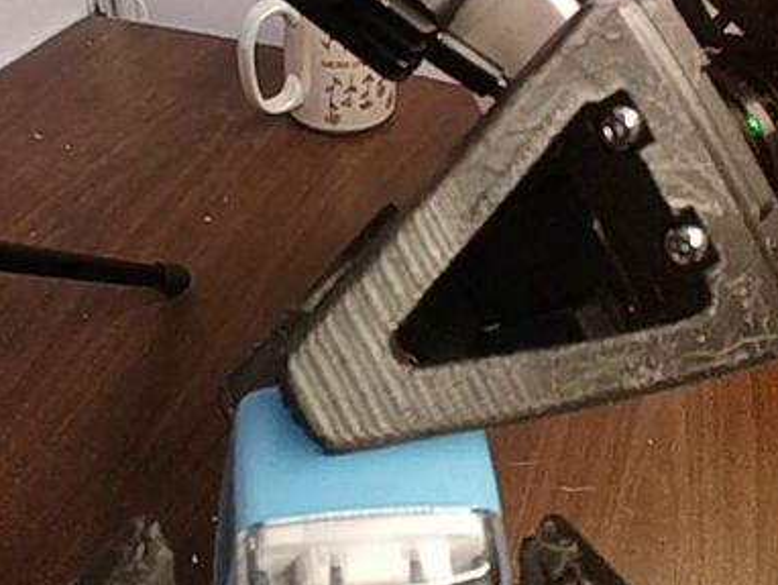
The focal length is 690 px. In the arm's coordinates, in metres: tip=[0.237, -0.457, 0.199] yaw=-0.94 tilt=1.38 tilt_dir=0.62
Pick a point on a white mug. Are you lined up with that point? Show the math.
White mug: at (332, 94)
Where the gripper would land if lowered straight down: (346, 553)
Gap right in the image ~ -0.007 m
Gap up in the image ~ 0.405 m
Image right, in the arm's axes = (cos(yaw), sin(yaw)) = (cos(-0.94), sin(-0.94)) = (0.590, -0.808)
Image up, in the arm's axes = (-sin(yaw), cos(yaw)) = (0.808, 0.590)
Move = gap right * image right + gap up * image up = -0.007 * (0.590, -0.808) + 0.405 * (0.808, 0.590) = (0.323, 0.245) m
Target = tip + move = (0.237, -0.457) + (0.323, 0.245) = (0.560, -0.212) m
Length of the move = sqrt(0.323**2 + 0.245**2) = 0.405 m
Lined up (within 0.02 m)? 0.405 >= 0.02, so no
